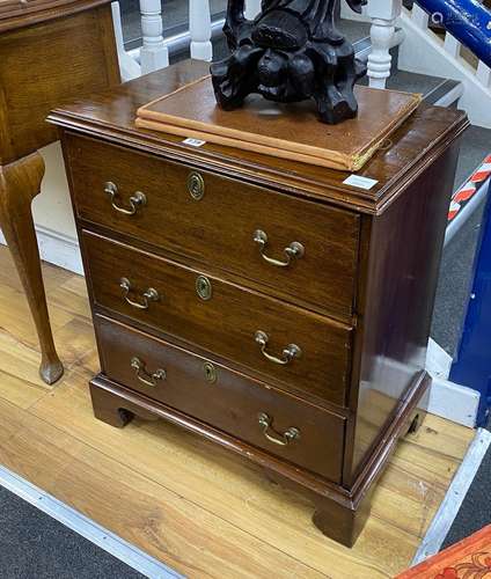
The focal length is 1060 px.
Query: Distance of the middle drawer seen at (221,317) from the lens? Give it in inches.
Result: Maybe 71.6 inches.
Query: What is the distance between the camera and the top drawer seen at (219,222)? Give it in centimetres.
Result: 171.2 centimetres, roughly.
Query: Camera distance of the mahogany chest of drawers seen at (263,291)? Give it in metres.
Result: Maybe 1.726 metres.
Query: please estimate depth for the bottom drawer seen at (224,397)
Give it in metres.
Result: Around 1.932 metres.
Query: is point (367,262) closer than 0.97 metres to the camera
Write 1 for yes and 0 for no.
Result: 0
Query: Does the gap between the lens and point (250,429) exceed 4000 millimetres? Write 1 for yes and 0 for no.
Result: 0
